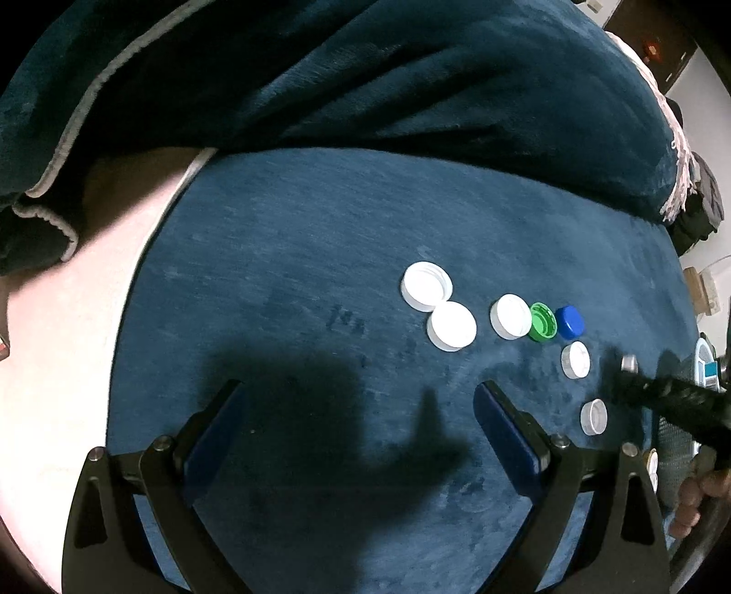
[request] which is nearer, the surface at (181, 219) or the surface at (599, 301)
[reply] Of the surface at (181, 219) and the surface at (599, 301), nearest the camera position is the surface at (181, 219).
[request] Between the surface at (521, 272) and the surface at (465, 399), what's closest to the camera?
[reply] From the camera's viewpoint, the closer of the surface at (521, 272) and the surface at (465, 399) is the surface at (465, 399).
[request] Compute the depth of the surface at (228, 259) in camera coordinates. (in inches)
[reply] From the viewpoint of this photo, the surface at (228, 259) is 7 inches away.
